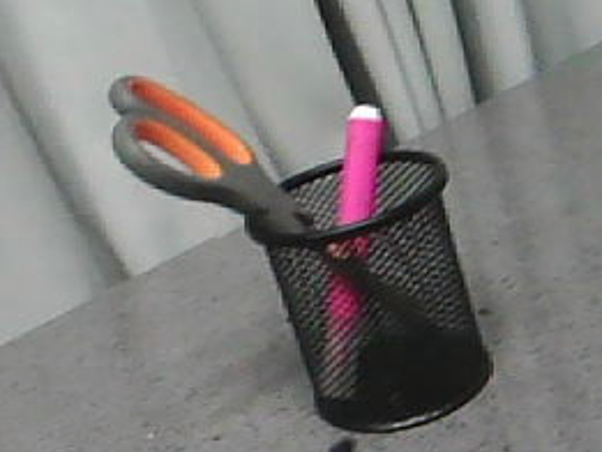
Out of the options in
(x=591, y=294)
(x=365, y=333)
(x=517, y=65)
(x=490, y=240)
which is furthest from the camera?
(x=517, y=65)

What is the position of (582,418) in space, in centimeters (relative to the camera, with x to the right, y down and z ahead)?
(11.0, 7.5, 44.4)

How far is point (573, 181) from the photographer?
67.5 centimetres

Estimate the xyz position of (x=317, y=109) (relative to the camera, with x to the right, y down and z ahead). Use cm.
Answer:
(1.2, -8.5, 83.3)

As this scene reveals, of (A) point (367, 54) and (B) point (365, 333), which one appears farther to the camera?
(A) point (367, 54)

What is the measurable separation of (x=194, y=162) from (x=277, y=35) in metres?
0.371

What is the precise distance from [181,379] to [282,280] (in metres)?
0.130

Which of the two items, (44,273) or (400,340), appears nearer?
(400,340)

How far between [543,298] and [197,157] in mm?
194

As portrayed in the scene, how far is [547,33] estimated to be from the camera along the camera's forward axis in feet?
3.086

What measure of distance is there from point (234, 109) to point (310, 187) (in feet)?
0.890

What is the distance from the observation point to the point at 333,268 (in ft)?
1.481

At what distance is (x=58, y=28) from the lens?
2.227ft

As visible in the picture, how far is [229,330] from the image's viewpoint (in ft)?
2.002

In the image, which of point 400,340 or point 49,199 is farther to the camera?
point 49,199

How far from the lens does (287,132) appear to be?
82.5 cm

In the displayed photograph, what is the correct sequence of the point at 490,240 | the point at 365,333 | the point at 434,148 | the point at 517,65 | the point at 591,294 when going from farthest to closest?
the point at 517,65, the point at 434,148, the point at 490,240, the point at 591,294, the point at 365,333

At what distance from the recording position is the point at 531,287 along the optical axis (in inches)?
22.09

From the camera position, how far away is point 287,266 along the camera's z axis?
461mm

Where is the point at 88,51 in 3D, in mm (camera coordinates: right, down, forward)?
(-128, -105, 688)

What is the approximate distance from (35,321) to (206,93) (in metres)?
0.181

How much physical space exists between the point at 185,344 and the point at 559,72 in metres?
0.417

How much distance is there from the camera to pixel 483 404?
47.2cm
